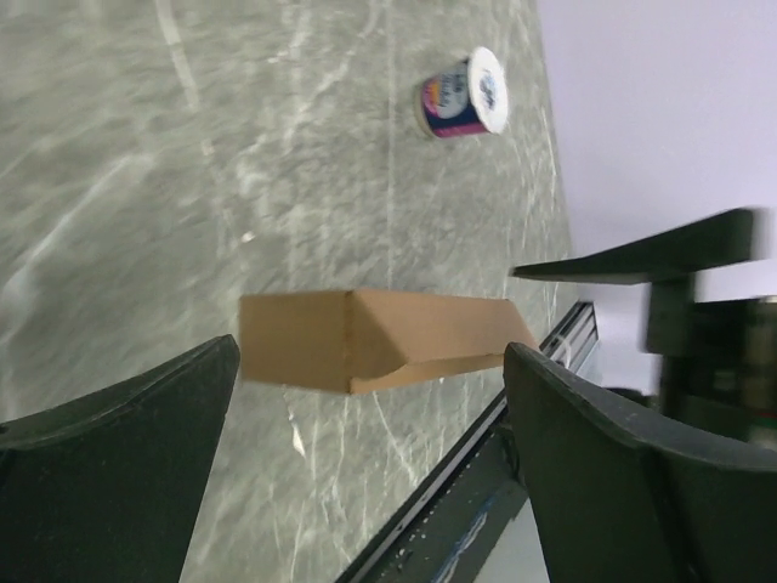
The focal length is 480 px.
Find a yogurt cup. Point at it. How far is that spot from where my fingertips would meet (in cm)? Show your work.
Where the fingertips would meet: at (367, 351), depth ≈ 14.9 cm
Yogurt cup: at (459, 102), depth ≈ 40.1 cm
Ahead = object depth − fingertip depth = 40.1 − 14.9 = 25.2 cm
Right of the fingertips ≈ 6.7 cm
Down from the fingertips ≈ -18.0 cm
Distance = √(ahead² + right² + down²) = √(25.2² + 6.7² + (-18.0)²) = 31.7 cm
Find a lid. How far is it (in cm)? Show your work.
Location: (487, 73)
Opposite edges: (484, 48), (492, 131)
Size in pixels = √((492 − 484)² + (131 − 48)²) = 83 px
Physical size ≈ 7.0 cm
Depth = focal length × physical size ÷ size in pixels = 480 × 7.0 ÷ 83 = 40.5 cm
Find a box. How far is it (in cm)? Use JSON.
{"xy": [355, 340], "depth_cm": 23.1}
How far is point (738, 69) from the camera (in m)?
0.60
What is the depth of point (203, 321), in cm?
27.1
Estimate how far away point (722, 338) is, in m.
0.22
